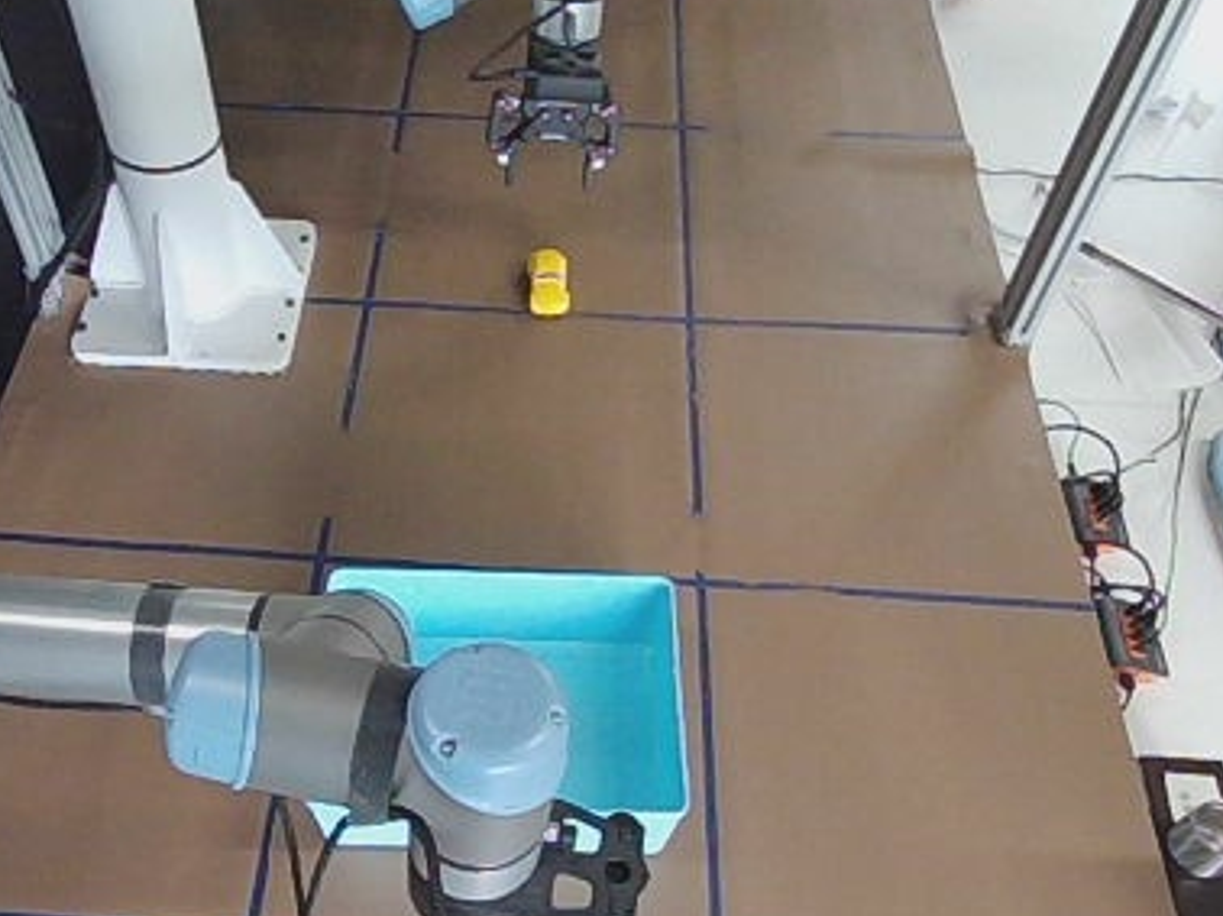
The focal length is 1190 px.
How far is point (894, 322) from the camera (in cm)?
146.8
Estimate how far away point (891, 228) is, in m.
1.57
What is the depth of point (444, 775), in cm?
54.9
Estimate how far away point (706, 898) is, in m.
1.04
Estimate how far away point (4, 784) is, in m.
1.10
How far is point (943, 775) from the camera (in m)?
1.12
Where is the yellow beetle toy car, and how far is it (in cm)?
(548, 267), 147.1 cm
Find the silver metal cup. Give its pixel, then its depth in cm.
(1205, 839), 108.3 cm
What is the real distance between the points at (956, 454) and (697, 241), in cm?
44.7
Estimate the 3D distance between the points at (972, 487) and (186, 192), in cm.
91.9
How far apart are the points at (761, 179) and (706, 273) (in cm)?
21.9
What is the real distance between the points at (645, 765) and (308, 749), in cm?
60.2
